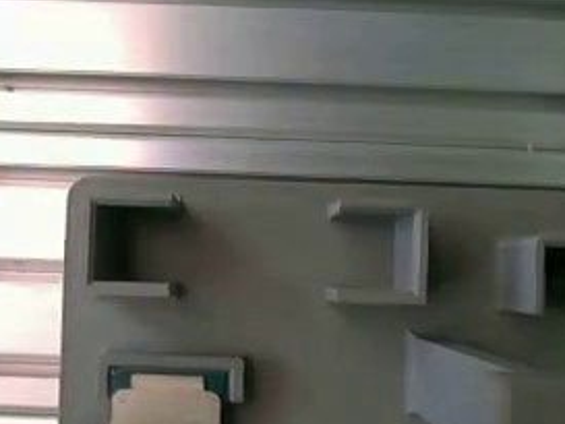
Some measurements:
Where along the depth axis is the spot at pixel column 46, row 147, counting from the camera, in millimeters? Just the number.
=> 345
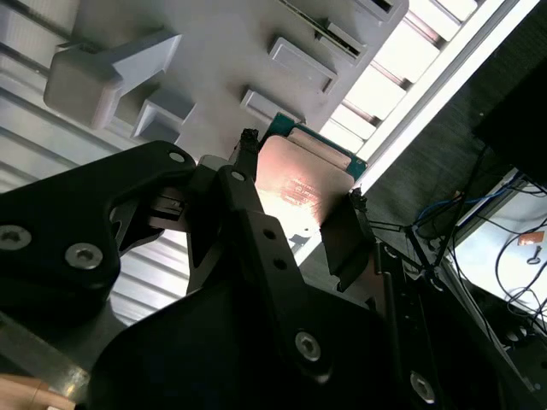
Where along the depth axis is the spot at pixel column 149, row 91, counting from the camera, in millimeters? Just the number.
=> 295
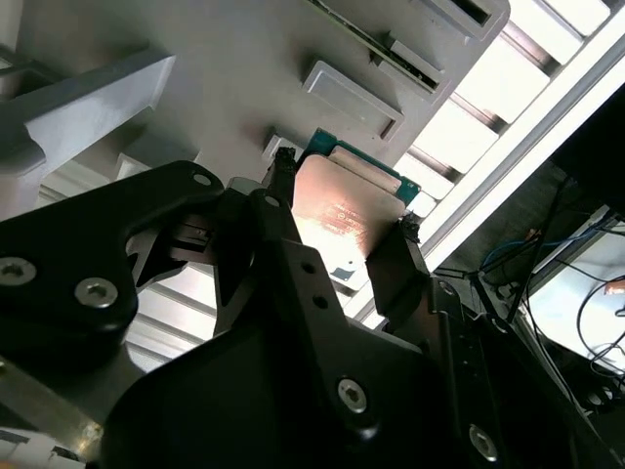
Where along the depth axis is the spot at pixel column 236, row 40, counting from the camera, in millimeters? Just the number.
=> 206
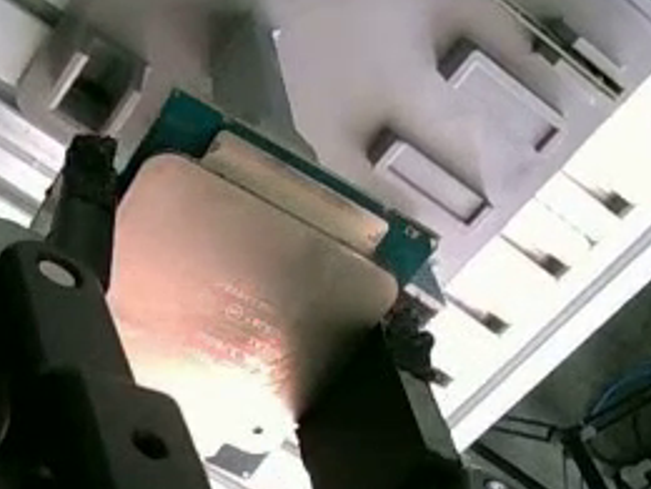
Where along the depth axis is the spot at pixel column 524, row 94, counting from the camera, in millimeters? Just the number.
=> 442
